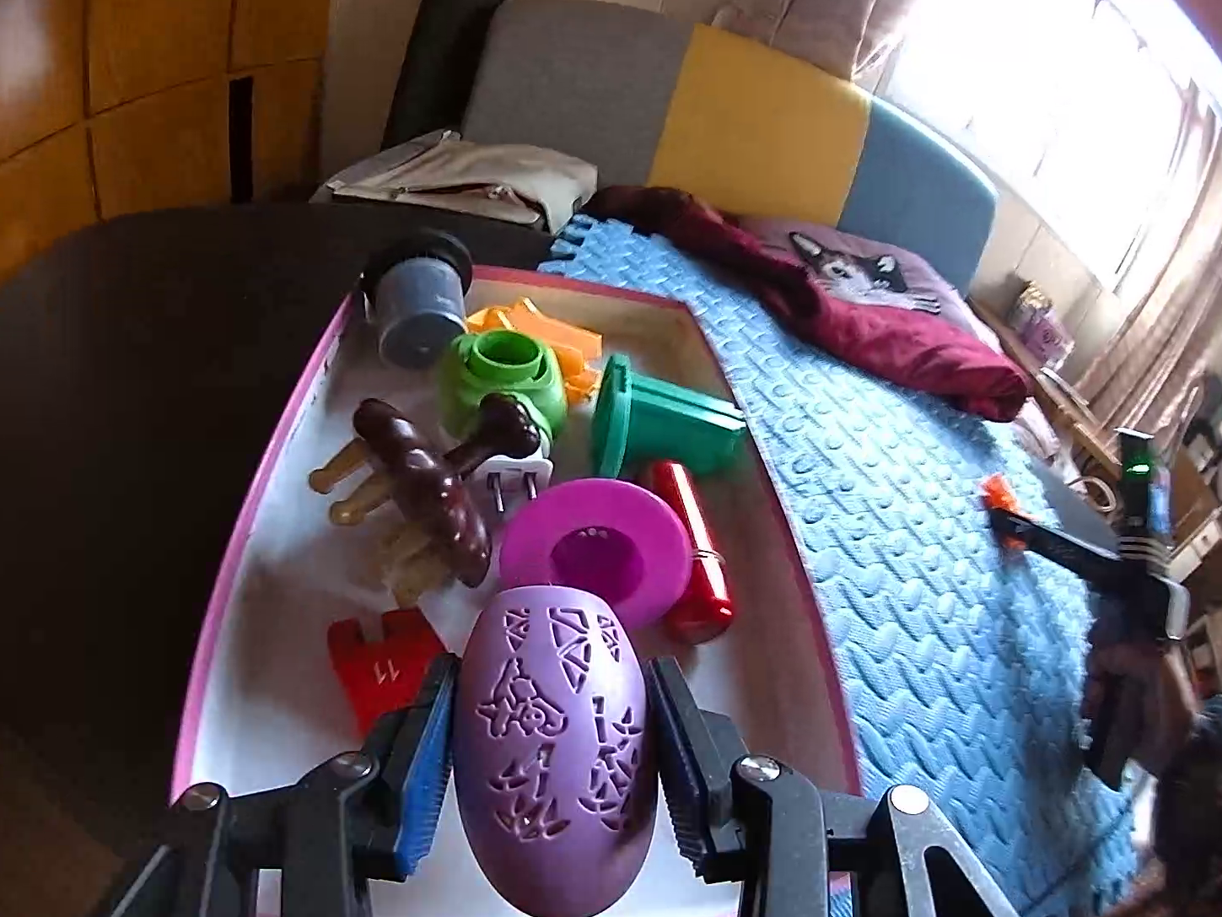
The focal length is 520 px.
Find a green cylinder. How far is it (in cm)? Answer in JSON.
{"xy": [497, 361], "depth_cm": 19.8}
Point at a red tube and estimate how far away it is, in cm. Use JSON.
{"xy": [704, 609], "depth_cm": 15.9}
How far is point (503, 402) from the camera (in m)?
0.153
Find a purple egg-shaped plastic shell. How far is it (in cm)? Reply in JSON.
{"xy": [554, 761], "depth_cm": 8.7}
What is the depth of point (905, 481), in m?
0.275
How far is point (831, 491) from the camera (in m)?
0.246
